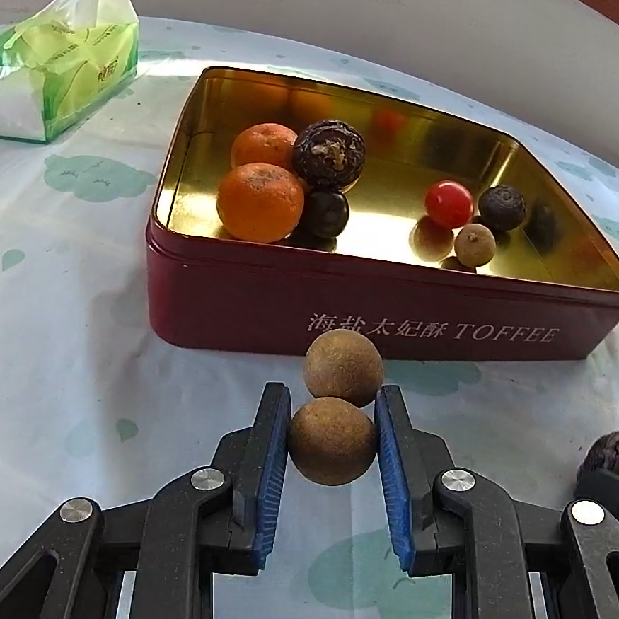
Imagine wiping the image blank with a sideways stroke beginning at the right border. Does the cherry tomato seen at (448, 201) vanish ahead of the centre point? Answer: yes
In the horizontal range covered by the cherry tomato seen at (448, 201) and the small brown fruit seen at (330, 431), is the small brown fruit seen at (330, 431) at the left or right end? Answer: left
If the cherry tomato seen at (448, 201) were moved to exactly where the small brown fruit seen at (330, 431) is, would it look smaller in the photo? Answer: no
